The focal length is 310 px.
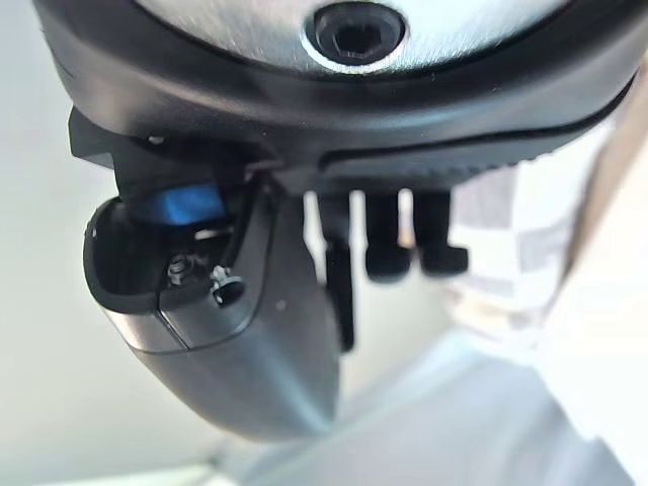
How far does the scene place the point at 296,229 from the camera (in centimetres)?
7.5

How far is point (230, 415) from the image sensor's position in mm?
77

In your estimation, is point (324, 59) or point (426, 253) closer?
point (324, 59)

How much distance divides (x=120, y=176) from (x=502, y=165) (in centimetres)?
8.1

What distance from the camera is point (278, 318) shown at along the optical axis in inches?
2.64

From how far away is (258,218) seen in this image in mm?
63

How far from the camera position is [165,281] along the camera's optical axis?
0.06 m

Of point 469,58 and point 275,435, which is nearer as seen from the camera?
point 469,58

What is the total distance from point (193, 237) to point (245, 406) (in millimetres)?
43

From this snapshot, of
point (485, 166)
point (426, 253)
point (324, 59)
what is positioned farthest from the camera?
point (426, 253)

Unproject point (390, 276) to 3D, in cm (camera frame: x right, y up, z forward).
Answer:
(2.4, -1.2, 12.2)

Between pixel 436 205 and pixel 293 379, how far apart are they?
0.08m

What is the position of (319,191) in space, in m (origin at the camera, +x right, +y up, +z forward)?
(-0.003, 0.014, 0.078)

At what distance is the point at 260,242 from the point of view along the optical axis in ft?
0.20

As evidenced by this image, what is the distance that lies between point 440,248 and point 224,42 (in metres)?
0.10

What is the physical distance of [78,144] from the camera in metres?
0.07

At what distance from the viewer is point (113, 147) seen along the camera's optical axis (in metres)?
0.06

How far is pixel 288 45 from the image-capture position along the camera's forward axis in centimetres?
4.4

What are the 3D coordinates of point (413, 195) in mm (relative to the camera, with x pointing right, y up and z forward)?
(32, 20, 118)

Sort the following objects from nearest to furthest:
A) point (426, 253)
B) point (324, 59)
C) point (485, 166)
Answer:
point (324, 59) → point (485, 166) → point (426, 253)

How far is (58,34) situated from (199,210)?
3.2 centimetres

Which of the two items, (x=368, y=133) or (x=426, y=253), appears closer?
(x=368, y=133)

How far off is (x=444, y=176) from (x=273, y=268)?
0.158 ft
